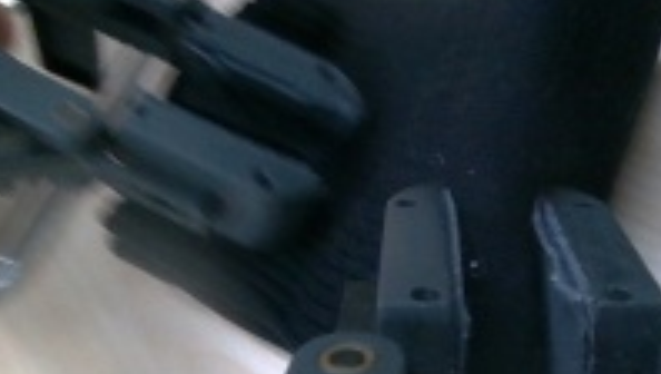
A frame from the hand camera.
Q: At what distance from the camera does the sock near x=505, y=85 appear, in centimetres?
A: 11.2 centimetres
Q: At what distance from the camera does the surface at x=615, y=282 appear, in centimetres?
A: 7.1 centimetres
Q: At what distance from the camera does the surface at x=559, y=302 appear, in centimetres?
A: 7.7 centimetres
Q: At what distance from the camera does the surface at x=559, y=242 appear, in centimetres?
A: 8.4 centimetres
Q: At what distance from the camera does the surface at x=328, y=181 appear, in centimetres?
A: 16.0 centimetres
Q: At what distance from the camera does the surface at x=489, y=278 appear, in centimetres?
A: 9.3 centimetres
